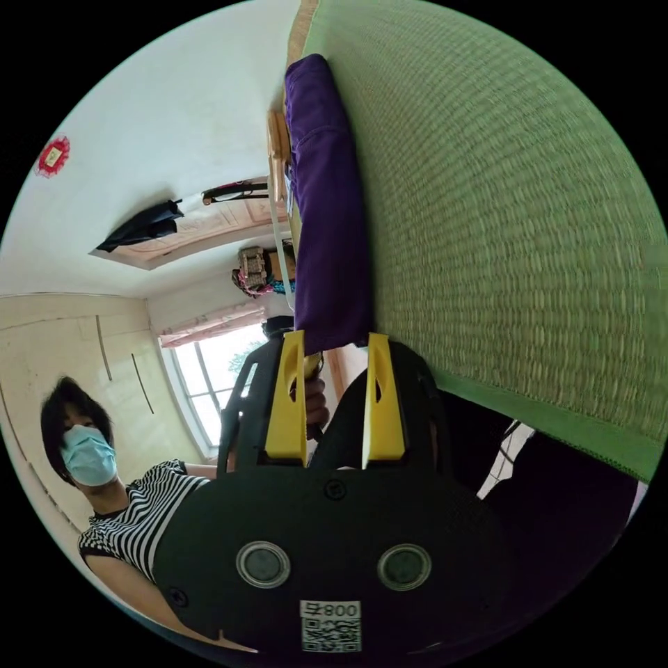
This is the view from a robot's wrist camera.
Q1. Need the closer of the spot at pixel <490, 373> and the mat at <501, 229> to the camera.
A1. The mat at <501, 229>

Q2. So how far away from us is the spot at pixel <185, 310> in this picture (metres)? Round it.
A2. 3.44 m

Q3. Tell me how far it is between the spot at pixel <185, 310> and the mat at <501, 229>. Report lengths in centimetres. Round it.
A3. 479 cm

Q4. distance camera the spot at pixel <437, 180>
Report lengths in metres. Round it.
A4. 0.11 m

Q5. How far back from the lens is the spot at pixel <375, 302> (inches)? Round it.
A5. 9 in

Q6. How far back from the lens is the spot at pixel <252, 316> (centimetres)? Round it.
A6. 392 cm

